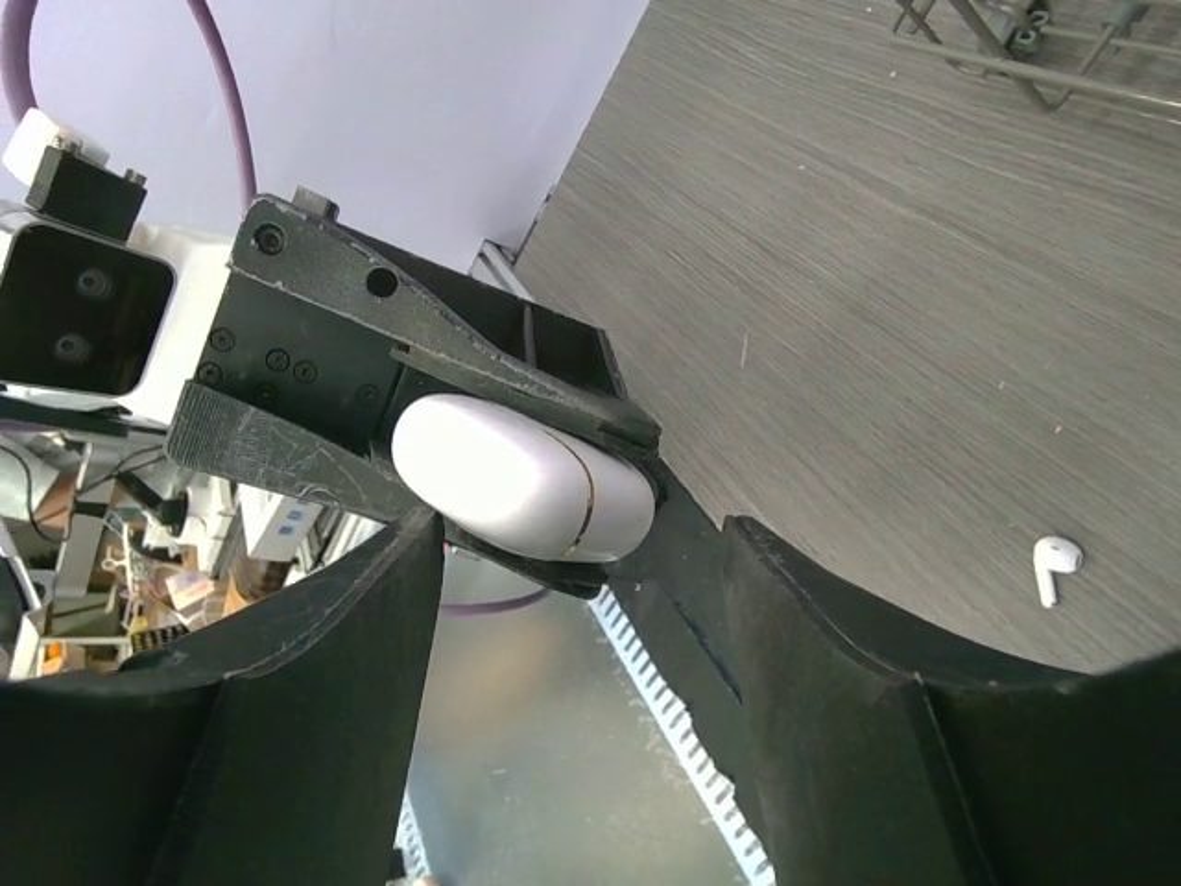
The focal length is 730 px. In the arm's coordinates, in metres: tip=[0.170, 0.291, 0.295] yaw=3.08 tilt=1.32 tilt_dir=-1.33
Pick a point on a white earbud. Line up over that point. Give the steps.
White earbud: pixel (1056, 554)
Where the gripper would land: (579, 529)
Offset right in the image ≈ 0.007 m
Offset up in the image ≈ 0.022 m, after correcting for the viewing angle (in raw pixels, the point is below the landing spot)
Image right, in the arm's axes = (cos(yaw), sin(yaw)) = (cos(3.08), sin(3.08)) = (-0.998, 0.062)
Image up, in the arm's axes = (-sin(yaw), cos(yaw)) = (-0.062, -0.998)
Move = offset right · image right + offset up · image up = 0.007 · (-0.998, 0.062) + 0.022 · (-0.062, -0.998) = (-0.008, -0.022) m
Target = tip + move = (0.170, 0.291) + (-0.008, -0.022) = (0.162, 0.269) m
Length of the move = √((-0.008)² + (-0.022)²) = 0.023 m
Lined up before moving (within 0.02 m)? 0.023 ≥ 0.02, so no
